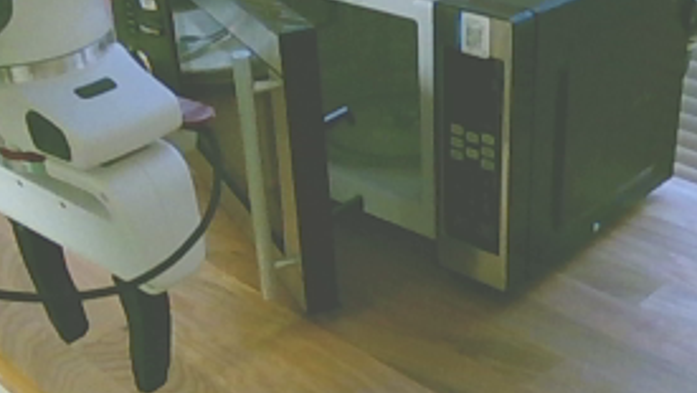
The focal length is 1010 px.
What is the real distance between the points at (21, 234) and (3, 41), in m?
0.17
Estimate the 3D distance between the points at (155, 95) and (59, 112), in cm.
4.9
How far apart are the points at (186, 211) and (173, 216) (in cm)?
0.8
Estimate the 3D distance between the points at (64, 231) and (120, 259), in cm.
5.3
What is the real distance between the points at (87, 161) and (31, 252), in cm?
17.1
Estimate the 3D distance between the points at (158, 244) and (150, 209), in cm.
2.0
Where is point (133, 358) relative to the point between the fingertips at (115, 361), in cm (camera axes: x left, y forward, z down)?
-2.7, -4.6, -0.7
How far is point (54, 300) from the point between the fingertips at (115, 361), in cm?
5.5
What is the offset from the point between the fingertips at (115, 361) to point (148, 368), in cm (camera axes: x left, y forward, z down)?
-3.5, -4.3, 0.0
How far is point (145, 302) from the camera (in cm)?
58.0
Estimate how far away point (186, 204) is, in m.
0.53
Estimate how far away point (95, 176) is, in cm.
50.5
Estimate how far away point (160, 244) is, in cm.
52.6
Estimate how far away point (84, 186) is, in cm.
53.9
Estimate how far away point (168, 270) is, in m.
0.53
